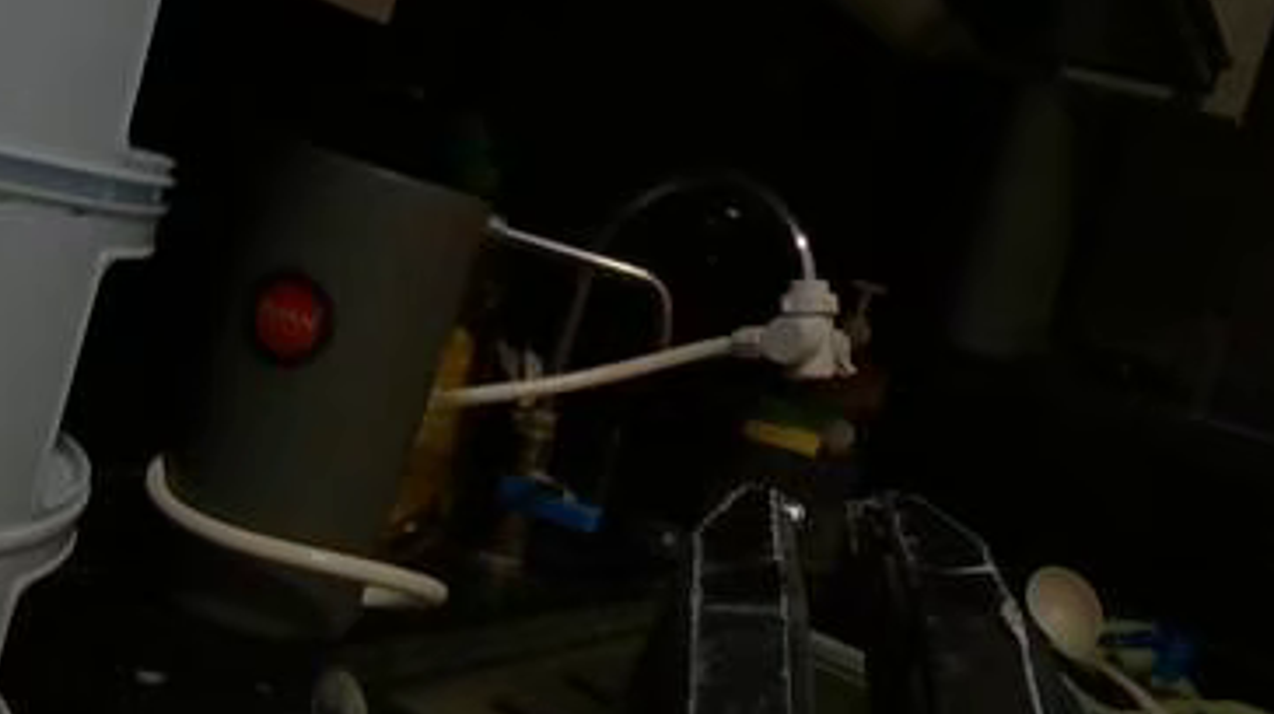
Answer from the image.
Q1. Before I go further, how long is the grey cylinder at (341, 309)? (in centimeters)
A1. I make the grey cylinder at (341, 309) about 18.1 cm.

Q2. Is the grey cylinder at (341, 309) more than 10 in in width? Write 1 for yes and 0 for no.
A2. 0

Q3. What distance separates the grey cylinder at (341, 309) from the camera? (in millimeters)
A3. About 678 mm.

